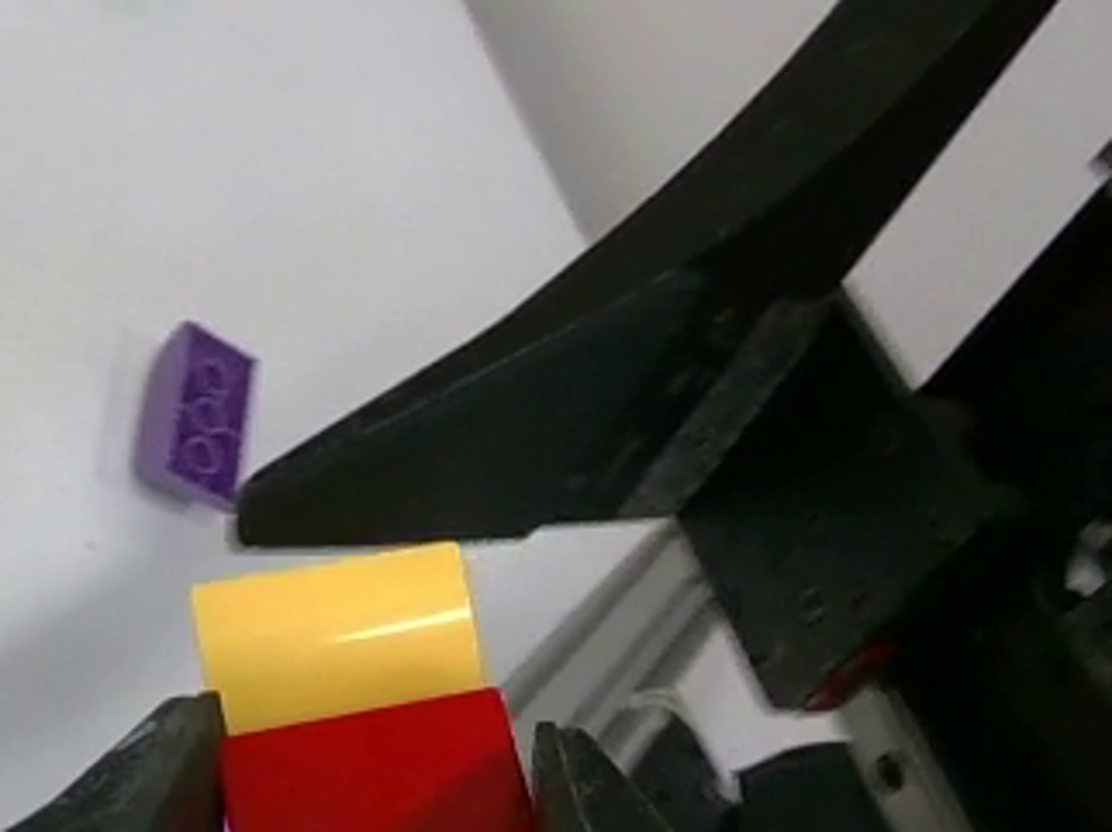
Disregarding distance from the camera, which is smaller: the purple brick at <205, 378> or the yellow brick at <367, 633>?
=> the yellow brick
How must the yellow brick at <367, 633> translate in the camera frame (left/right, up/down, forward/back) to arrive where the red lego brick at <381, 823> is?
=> right by 0.002 m; down by 0.019 m; back by 0.013 m
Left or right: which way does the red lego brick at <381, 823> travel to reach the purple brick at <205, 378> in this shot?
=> left
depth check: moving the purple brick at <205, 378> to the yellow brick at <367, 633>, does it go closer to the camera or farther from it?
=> closer
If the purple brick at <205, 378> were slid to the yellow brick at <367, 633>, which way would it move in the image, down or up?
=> down
